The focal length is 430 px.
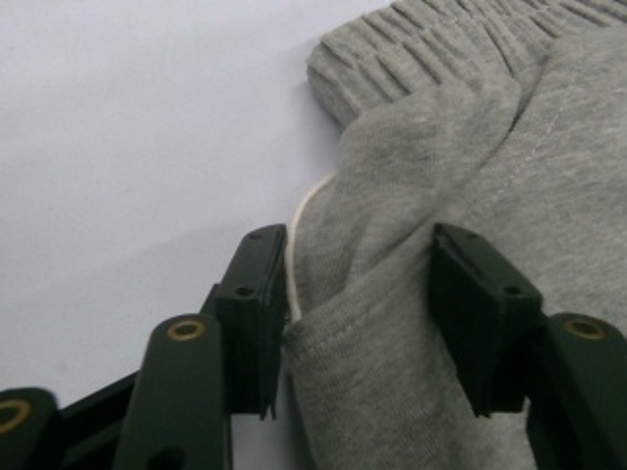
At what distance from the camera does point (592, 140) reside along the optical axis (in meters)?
0.117

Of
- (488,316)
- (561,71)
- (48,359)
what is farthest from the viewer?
(561,71)

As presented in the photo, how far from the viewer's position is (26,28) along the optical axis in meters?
0.134

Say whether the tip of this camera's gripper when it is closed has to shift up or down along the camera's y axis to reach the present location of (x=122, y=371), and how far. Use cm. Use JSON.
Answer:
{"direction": "down", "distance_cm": 2.5}

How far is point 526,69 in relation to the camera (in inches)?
5.01

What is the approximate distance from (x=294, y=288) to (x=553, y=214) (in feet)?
0.225

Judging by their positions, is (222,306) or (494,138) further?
(494,138)

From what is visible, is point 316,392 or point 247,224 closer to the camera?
point 316,392

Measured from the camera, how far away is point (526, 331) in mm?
69

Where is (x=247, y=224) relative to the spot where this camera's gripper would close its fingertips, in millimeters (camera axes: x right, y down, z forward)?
(-28, -10, 4)

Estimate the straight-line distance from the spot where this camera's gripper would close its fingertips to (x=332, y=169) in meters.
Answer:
0.030

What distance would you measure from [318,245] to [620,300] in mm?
73

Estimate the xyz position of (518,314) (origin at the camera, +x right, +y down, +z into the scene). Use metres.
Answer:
(0.033, 0.013, 0.068)

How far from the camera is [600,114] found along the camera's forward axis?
121 millimetres

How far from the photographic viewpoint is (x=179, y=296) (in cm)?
10.9

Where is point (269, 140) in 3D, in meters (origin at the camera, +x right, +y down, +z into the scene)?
(-0.013, -0.029, 0.128)

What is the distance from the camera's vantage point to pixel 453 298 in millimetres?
82

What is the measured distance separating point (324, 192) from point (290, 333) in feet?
0.121

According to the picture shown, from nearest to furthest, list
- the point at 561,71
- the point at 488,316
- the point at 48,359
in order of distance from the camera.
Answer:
the point at 488,316, the point at 48,359, the point at 561,71

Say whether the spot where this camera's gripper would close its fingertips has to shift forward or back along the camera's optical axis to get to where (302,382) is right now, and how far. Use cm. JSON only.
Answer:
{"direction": "back", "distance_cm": 2.8}

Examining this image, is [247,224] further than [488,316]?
Yes

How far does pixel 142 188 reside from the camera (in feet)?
0.389

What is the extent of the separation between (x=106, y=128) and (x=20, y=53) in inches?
1.54

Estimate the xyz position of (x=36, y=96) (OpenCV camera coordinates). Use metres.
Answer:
(-0.082, -0.041, 0.126)

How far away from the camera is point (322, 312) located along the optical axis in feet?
0.286

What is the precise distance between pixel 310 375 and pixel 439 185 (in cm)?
5.3
